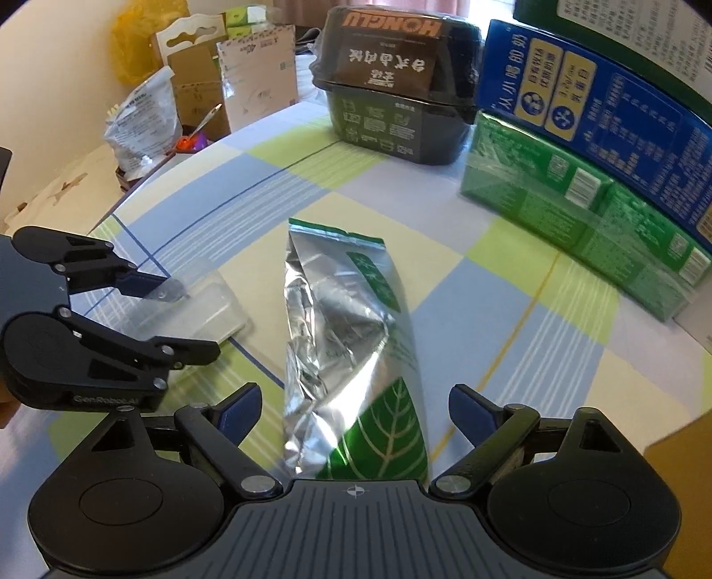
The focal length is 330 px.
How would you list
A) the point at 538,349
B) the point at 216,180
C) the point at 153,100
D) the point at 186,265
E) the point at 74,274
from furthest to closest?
the point at 153,100 → the point at 216,180 → the point at 186,265 → the point at 538,349 → the point at 74,274

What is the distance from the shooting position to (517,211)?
0.28 m

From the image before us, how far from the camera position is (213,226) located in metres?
0.29

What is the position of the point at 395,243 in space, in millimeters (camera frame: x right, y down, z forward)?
(34, -54, 276)

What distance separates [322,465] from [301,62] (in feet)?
4.45

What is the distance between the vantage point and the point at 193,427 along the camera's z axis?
7.5 cm

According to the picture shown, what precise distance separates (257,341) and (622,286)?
0.33 m

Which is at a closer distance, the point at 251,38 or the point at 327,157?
the point at 327,157

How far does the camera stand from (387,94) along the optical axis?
280 millimetres

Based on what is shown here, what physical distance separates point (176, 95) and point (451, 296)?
1.14 meters

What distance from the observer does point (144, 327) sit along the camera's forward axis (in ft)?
0.70

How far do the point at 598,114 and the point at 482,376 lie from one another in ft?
0.73

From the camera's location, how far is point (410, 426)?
0.16 metres

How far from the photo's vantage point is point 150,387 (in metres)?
0.13

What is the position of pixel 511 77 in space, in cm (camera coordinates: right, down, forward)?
(12.8, -18.9, 20.2)

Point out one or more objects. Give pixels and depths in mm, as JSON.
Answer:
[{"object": "foil pouch", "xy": [352, 339], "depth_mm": 178}]

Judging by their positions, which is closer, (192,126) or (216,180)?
(216,180)

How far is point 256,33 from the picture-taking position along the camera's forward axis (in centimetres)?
76.3
